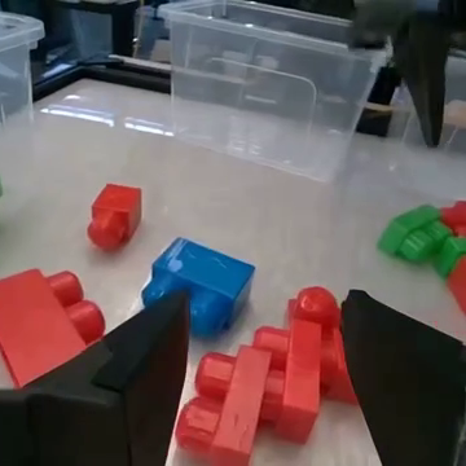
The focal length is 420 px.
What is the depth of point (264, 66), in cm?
43.2
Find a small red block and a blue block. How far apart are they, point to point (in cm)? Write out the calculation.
Small red block: at (303, 373), depth ≈ 23.6 cm
Blue block: at (190, 267), depth ≈ 29.6 cm
Gap in the image plane ≈ 8.7 cm
Depth gap = 29.6 - 23.6 = 6.0 cm
Straight-line distance = √(gap in the image plane² + depth gap²) = √(8.7² + 6.0²) = 10.6 cm
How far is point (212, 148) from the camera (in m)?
0.519
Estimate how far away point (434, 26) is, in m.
0.281
